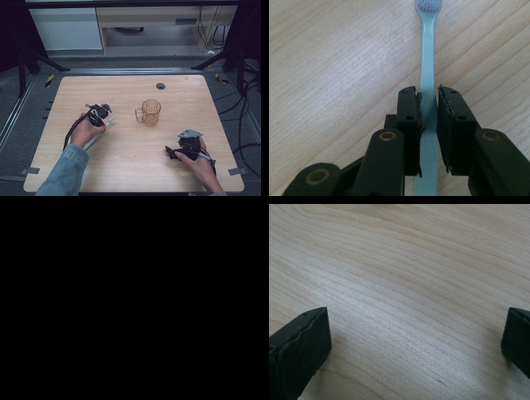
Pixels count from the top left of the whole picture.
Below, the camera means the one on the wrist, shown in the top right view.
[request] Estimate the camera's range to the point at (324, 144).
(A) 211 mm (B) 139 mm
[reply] B
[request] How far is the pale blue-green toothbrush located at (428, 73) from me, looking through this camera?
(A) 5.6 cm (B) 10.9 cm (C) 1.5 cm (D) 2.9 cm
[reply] B
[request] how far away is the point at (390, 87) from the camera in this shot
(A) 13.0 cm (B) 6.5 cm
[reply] A
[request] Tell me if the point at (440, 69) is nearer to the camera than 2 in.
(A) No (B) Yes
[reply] A
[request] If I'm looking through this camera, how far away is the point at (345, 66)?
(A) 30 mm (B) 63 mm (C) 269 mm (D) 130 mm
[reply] D
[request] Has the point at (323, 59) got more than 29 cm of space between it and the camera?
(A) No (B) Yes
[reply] A
